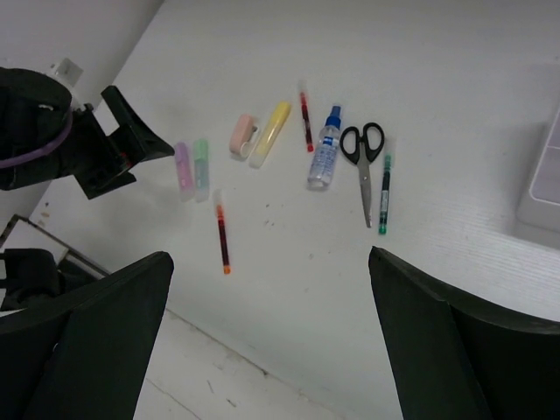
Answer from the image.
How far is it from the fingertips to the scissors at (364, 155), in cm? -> About 38.1 cm.
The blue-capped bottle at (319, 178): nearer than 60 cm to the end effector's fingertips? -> Yes.
